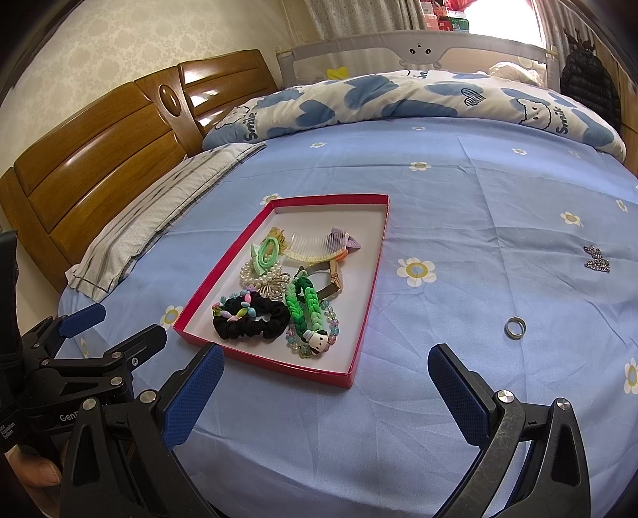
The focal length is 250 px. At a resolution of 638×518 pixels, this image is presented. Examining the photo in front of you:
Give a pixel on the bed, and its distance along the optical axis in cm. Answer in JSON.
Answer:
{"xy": [458, 191], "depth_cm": 36.8}

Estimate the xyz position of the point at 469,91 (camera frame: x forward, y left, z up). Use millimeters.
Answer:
(585, -522, 657)

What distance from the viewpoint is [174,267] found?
394mm

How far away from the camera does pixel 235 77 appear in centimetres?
105.0

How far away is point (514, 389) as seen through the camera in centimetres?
14.5

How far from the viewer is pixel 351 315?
0.815ft

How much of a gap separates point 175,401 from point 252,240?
0.342m

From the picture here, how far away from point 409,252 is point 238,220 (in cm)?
32.8

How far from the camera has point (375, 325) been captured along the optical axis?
234 mm

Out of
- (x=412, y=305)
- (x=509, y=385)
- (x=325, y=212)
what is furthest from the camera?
(x=325, y=212)

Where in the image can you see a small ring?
[515, 327]

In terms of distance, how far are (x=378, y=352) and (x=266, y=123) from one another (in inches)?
37.05

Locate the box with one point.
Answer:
(361,318)

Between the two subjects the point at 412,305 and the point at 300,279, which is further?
the point at 300,279

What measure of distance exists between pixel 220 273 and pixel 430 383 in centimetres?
29.1

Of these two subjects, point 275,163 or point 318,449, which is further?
point 275,163

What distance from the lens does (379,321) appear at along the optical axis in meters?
0.236

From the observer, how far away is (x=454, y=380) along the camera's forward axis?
0.078m

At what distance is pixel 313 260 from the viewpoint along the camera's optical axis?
0.310m

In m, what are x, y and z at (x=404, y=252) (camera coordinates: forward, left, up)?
(0.300, -0.102, 0.027)
